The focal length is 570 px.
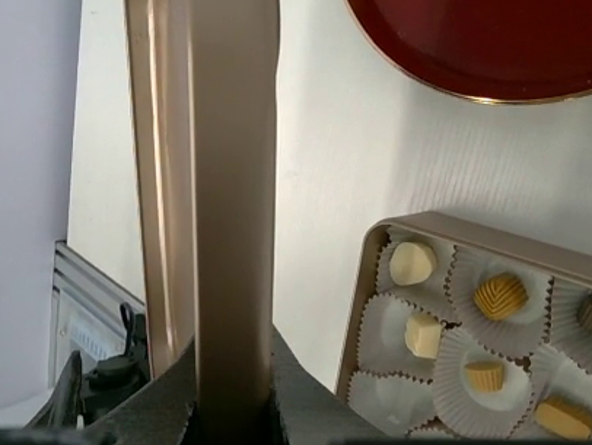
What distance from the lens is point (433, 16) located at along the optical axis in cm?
40.6

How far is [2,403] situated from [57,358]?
10.7 centimetres

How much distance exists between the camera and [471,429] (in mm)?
394

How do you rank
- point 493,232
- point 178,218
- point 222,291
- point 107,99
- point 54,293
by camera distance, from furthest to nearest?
1. point 54,293
2. point 107,99
3. point 493,232
4. point 178,218
5. point 222,291

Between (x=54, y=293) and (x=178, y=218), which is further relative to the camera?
(x=54, y=293)

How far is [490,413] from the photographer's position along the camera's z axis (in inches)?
15.63

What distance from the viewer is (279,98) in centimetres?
50.7

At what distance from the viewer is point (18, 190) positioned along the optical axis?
74.2 cm

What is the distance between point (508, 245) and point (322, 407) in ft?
1.01

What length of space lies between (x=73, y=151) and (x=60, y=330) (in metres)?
0.28

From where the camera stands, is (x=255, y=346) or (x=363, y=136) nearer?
(x=255, y=346)

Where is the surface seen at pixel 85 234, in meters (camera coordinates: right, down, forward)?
(-0.286, 0.016, 0.753)

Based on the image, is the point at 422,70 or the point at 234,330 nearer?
the point at 234,330

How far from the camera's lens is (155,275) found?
10.19 inches

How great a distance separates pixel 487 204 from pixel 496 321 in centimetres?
7.9

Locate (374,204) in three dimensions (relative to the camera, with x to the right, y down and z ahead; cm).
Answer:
(6.0, -1.3, 45.6)

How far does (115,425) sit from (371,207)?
0.40 m

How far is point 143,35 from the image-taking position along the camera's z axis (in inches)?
8.75

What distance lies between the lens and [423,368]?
0.42m

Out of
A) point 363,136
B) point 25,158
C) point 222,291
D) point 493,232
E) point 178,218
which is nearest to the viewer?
point 222,291

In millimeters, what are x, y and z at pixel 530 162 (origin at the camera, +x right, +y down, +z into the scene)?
(148, -38, 379)

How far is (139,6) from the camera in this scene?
8.54 inches

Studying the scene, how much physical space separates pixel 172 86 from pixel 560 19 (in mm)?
255
